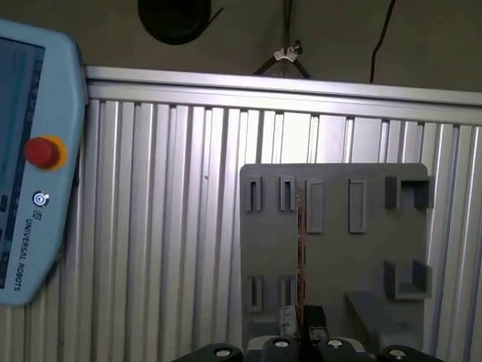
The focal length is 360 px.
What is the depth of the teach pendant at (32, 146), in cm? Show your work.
Real size ≈ 28.3 cm
Edge pixels: (32, 26), (32, 298)
Apparent size = 298 - 26 = 272 px
Depth = focal length · real size / apparent size = 360 · 28.3 / 272 = 37.5 cm
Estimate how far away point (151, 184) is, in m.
0.406
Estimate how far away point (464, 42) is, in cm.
117.0
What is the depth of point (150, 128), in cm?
39.9
